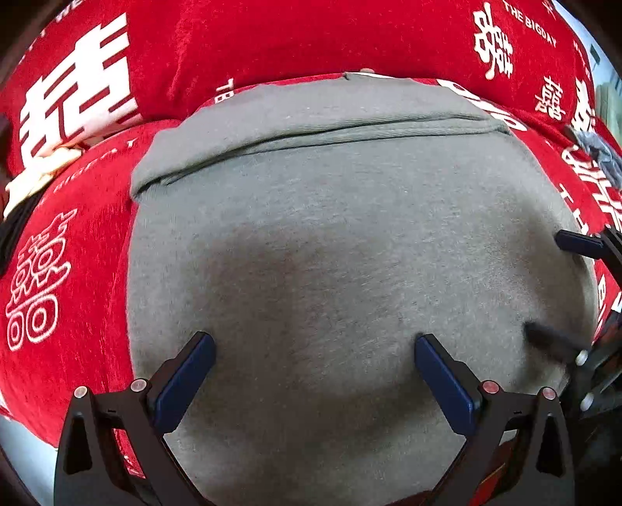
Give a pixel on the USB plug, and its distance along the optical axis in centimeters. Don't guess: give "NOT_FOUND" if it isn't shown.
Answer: NOT_FOUND
What's the depth to the grey garment @ column 331, row 233? Don't guess: give "NOT_FOUND" if it isn't shown.
Answer: 13.5 cm
What's the distance from my viewpoint to the point at column 294, row 288?
Answer: 12.1 cm
the depth at the point at column 136, row 312?
Answer: 11.6 cm
